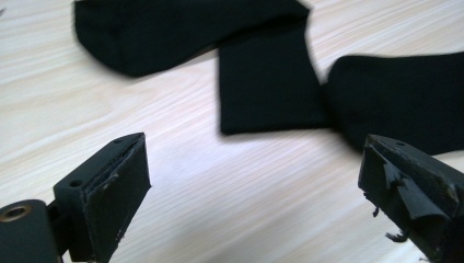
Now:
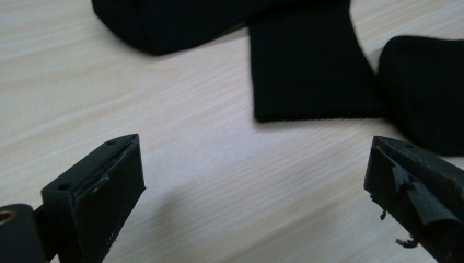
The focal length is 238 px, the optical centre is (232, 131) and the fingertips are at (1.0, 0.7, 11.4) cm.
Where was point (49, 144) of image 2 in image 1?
[37, 161]
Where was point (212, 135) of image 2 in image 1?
[183, 148]
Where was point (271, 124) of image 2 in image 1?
[235, 136]
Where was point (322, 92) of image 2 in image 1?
[279, 107]
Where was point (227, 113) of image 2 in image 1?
[196, 128]
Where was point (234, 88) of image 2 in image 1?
[203, 105]
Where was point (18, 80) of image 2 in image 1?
[7, 104]
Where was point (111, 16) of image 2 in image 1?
[92, 42]
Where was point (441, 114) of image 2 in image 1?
[379, 123]
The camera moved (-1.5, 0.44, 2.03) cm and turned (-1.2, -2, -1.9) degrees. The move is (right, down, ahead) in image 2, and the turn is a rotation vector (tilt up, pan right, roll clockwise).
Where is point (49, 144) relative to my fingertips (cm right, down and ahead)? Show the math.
In image 1: (37, 161)
Lens distortion: small
With the camera's turn undone = (37, 161) rotated by (1.2, 2, 1.9) degrees = (50, 149)
Shift in y = 149 - 144 = 5 px, too small to triangulate
Estimated depth ≈ 12.7 cm
Right of the camera = (x - centre x) × depth / focal length = (49 - 232) × 12.7 / 238 = -9.8 cm
Down from the camera = (y - centre y) × depth / focal length = (144 - 131) × 12.7 / 238 = 0.7 cm
From the fingertips = (right, down, depth) - fingertips = (-9.8, 0.7, 12.7) - (1.0, 0.7, 11.4) = (-10.8, 0.0, 1.3) cm
Between the fingers? no
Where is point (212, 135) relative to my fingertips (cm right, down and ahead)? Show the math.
In image 1: (183, 148)
Lens distortion: small
With the camera's turn undone = (183, 148) rotated by (1.2, 2, 1.9) degrees = (191, 141)
Shift in x = 191 - 212 = -21 px
Pixels from centre = 191 - 232 = -41 px
Depth = (focal length × move right - pixels from centre × move ahead) / shift = (238 × (-1.5) - (-41) × 2.03) / (-21) = (-357 - (-83.23)) / (-21) = -273.77 / (-21) = 13.0 cm
Right of the camera = (x - centre x) × depth / focal length = (212 - 232) × 13.0 / 238 = -1.1 cm
Down from the camera = (y - centre y) × depth / focal length = (135 - 131) × 13.0 / 238 = 0.2 cm
From the fingertips = (right, down, depth) - fingertips = (-1.1, 0.2, 13.0) - (1.0, 0.7, 11.4) = (-2.1, -0.5, 1.6) cm
Between the fingers? no
